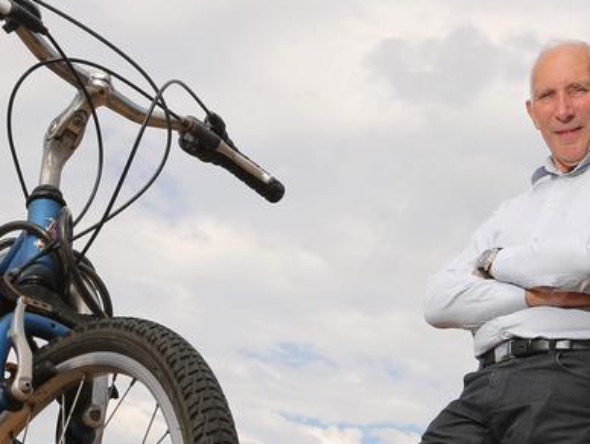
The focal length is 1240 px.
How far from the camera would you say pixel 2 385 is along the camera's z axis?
2501mm

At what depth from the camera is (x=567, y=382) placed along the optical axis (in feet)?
7.93

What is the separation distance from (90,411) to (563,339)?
3.11ft

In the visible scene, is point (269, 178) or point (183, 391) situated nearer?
point (183, 391)

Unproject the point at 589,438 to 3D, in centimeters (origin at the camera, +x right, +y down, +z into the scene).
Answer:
(57, 42, 239)

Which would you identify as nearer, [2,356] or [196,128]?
[2,356]

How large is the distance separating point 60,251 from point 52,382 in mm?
356

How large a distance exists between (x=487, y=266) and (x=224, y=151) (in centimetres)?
82

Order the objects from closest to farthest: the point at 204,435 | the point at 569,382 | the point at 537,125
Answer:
the point at 204,435 < the point at 569,382 < the point at 537,125

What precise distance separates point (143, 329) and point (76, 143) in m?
0.84

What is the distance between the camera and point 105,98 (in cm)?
295

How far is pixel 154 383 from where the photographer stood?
2.15 m

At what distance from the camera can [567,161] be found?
2.79m

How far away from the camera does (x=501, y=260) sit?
2.60 m

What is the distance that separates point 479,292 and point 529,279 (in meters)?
0.13

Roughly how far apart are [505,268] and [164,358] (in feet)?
2.65

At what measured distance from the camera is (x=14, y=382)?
244 centimetres

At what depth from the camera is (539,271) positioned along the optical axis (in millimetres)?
2506

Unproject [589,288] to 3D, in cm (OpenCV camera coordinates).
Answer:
(58, 13, 246)

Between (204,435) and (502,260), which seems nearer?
(204,435)

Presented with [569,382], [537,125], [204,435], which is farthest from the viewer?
[537,125]

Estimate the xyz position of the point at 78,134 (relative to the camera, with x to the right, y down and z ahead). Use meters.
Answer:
(-0.51, -0.21, 2.95)

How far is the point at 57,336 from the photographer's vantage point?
8.59 feet
